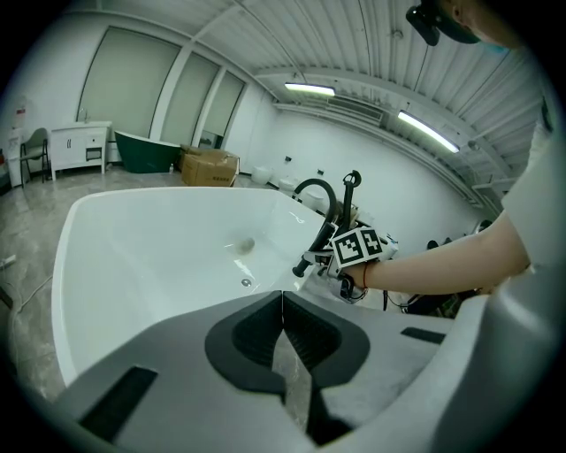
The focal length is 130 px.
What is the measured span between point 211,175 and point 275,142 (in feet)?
9.74

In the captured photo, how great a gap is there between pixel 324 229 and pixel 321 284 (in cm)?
113.6

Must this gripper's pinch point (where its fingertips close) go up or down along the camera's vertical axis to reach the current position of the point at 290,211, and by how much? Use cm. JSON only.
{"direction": "up", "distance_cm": 18.9}

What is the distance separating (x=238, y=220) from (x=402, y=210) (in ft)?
12.05

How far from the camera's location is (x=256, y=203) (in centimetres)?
109.3

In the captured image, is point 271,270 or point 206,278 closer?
point 206,278

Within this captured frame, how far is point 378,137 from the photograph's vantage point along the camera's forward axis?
2517 millimetres

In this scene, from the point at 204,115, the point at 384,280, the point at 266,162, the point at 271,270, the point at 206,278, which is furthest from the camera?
the point at 266,162

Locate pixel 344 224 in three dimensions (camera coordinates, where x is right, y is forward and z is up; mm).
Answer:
(624, 1269, 18)

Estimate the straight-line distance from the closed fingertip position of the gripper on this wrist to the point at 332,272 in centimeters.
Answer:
21.1

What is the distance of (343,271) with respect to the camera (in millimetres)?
285

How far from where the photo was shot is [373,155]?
2720mm

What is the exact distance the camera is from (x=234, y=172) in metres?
2.27

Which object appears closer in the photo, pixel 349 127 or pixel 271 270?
pixel 271 270

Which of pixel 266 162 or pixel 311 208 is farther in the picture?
pixel 266 162

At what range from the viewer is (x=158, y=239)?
535 millimetres

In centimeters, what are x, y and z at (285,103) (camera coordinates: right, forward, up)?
(9.0, 317.9, 366.4)

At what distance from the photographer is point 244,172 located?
4.20 meters

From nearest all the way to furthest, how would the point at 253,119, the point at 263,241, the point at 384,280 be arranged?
the point at 384,280
the point at 263,241
the point at 253,119

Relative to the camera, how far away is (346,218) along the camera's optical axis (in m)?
1.26

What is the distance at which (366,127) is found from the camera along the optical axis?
7.813 feet

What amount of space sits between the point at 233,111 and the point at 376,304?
4968 millimetres

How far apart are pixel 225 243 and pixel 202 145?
127.50 inches

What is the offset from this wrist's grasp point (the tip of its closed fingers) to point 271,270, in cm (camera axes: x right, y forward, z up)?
(-9.6, 91.7, -29.8)

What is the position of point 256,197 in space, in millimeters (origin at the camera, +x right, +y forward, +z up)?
(-206, 1063, 231)

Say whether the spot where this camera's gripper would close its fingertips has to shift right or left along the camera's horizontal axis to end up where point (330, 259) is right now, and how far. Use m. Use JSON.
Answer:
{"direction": "right", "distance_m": 0.109}

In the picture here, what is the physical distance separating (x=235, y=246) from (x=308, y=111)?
400.7cm
